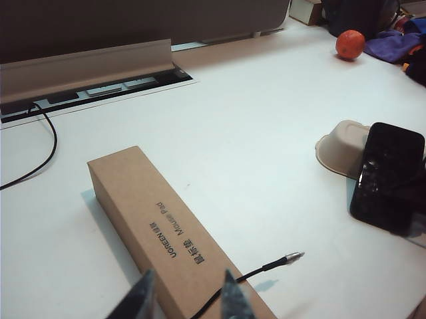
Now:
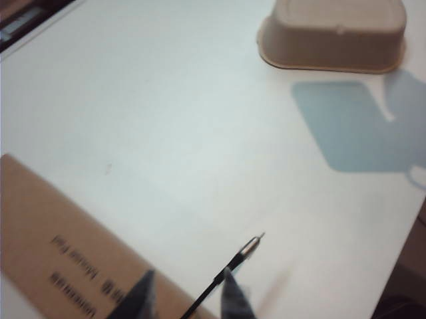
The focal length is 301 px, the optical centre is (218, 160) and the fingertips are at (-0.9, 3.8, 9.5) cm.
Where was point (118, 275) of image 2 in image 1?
[195, 239]
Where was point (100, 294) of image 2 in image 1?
[182, 246]
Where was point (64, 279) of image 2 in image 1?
[159, 229]
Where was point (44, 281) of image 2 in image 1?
[145, 224]
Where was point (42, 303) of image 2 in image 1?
[140, 237]
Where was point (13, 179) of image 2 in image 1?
[138, 161]
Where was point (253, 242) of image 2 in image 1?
[295, 254]
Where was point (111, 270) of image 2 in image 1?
[191, 235]
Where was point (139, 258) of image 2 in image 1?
[209, 236]
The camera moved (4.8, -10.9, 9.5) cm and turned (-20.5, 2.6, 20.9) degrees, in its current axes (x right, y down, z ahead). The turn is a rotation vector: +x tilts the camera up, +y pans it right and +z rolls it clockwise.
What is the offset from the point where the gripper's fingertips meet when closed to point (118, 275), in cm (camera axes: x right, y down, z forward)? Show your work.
In image 1: (195, 239)
Lens distortion: small
With the camera's turn undone = (195, 239) rotated by (20.5, -2.6, -20.9) degrees = (192, 137)
Disparity in y = 137 - 275 = -138 px
Pixels from centre = 137 - 160 = -23 px
Depth = (focal length * move down - pixels from centre * move ahead) / disparity = (301 * (-10.9) - (-23) * 9.5) / (-138) = (-3280.9 - (-218.5)) / (-138) = -3062.4 / (-138) = 22.2 cm
Right of the camera = (x - centre x) * depth / focal length = (118 - 218) * 22.2 / 301 = -7.4 cm
Down from the camera = (y - centre y) * depth / focal length = (275 - 160) * 22.2 / 301 = 8.5 cm
From the fingertips = (right, down, depth) - fingertips = (-7.4, 8.5, 22.2) - (-0.9, 3.8, 9.5) = (-6.5, 4.7, 12.7) cm
If I closed now, would that point be between the fingertips? no
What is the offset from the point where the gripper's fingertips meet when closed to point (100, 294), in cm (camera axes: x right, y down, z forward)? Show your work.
In image 1: (182, 246)
Lens distortion: small
With the camera's turn undone = (182, 246) rotated by (20.5, -2.6, -20.9) degrees = (183, 148)
Disparity in y = 148 - 294 = -146 px
Pixels from centre = 148 - 160 = -12 px
Depth = (focal length * move down - pixels from centre * move ahead) / disparity = (301 * (-10.9) - (-12) * 9.5) / (-146) = (-3280.9 - (-114)) / (-146) = -3166.9 / (-146) = 21.7 cm
Right of the camera = (x - centre x) * depth / focal length = (100 - 218) * 21.7 / 301 = -8.5 cm
Down from the camera = (y - centre y) * depth / focal length = (294 - 160) * 21.7 / 301 = 9.7 cm
From the fingertips = (right, down, depth) - fingertips = (-8.5, 9.7, 21.7) - (-0.9, 3.8, 9.5) = (-7.6, 5.9, 12.2) cm
If I closed now, would that point be between the fingertips? no
